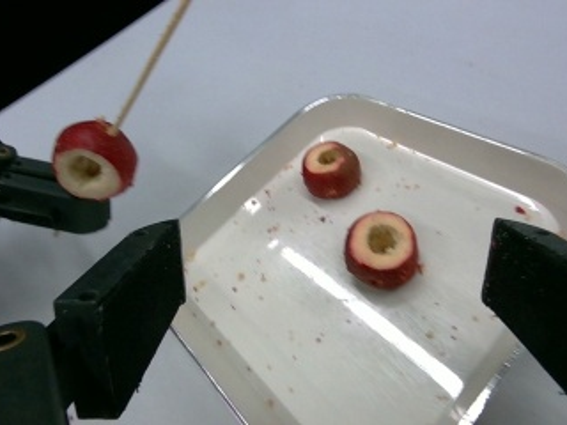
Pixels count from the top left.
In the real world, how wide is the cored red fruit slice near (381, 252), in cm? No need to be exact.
I'd put it at 3 cm.
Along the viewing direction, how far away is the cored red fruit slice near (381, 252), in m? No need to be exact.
Maybe 0.15 m.
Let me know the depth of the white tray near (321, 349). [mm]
The white tray near (321, 349) sits about 152 mm away.
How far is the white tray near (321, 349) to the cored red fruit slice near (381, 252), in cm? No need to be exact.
I get 5 cm.
